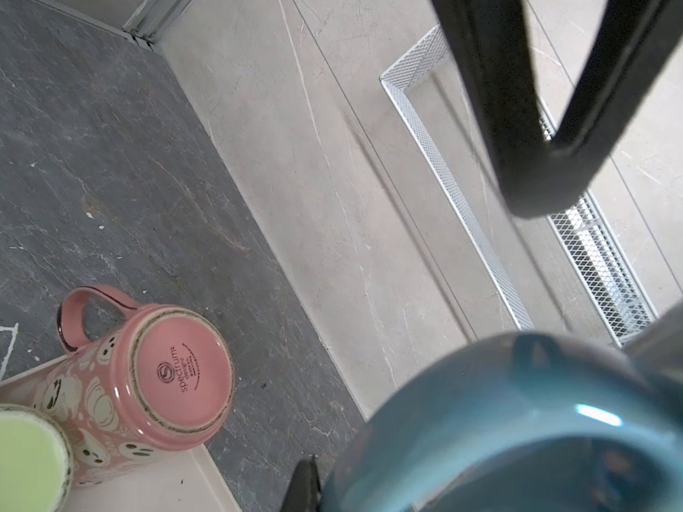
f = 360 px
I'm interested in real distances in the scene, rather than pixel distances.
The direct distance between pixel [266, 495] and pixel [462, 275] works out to 38.4 centimeters.
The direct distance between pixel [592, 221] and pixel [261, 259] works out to 46.2 centimeters.
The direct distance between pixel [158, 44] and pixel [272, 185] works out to 31.4 centimeters.
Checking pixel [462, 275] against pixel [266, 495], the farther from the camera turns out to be pixel [462, 275].
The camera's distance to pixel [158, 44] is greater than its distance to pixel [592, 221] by 18.9 centimeters.
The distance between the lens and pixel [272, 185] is 62.5 centimeters.
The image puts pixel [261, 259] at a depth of 56.5 centimeters.
